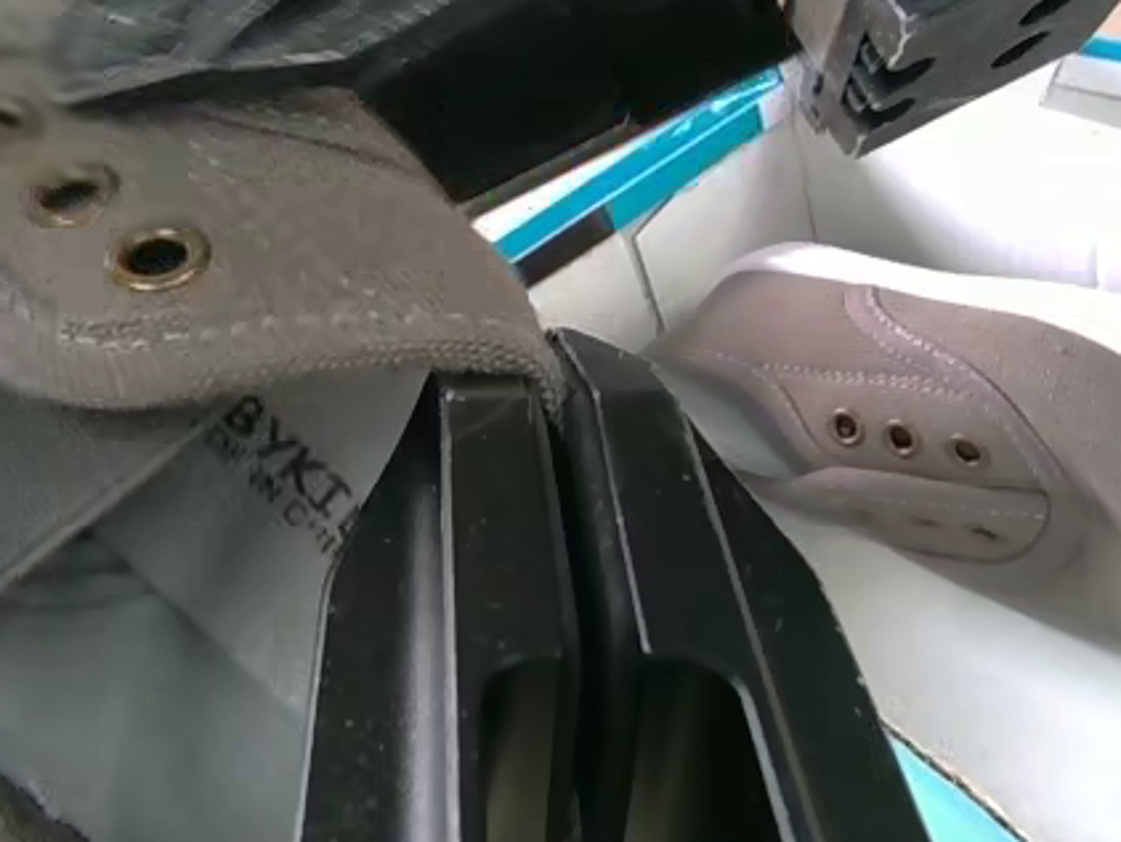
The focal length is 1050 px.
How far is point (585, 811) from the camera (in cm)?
6.5
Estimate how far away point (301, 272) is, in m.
0.082
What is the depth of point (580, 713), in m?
0.064
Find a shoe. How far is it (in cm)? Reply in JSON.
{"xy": [1071, 447], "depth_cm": 18.4}
